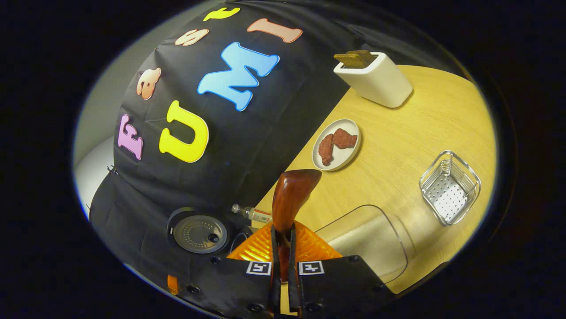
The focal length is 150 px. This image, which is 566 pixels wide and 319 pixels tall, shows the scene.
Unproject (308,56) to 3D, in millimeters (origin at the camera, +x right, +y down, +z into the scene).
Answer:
(119, -606, 517)

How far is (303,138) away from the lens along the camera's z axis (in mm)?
755

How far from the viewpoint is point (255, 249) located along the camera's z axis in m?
0.084

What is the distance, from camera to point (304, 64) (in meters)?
0.541

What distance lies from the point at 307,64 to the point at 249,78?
303 mm

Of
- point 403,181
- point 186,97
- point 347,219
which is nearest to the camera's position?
point 403,181

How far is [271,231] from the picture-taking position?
11.1 centimetres

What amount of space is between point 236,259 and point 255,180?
79.6cm

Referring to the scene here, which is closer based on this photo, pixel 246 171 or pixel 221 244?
pixel 221 244

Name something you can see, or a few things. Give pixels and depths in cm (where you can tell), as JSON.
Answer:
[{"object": "metal mesh basket", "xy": [449, 186]}, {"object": "small bottle", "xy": [252, 214], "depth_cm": 55.5}, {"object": "small plate", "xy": [336, 144], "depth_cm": 47.4}, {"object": "white chopstick holder", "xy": [376, 77], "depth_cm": 21.8}, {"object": "cooker lid", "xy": [199, 232], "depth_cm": 38.6}, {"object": "spoon", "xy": [292, 192], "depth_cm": 9.8}]

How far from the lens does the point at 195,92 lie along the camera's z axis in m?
0.536

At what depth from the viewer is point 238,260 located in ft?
0.205

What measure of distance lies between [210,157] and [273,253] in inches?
30.05

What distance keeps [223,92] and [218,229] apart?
681mm

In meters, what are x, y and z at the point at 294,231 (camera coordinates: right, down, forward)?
(0.008, 0.069, 0.111)

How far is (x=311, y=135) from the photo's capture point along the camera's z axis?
75.2 centimetres

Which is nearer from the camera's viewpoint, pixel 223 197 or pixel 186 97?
pixel 186 97

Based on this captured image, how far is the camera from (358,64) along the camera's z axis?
0.239m
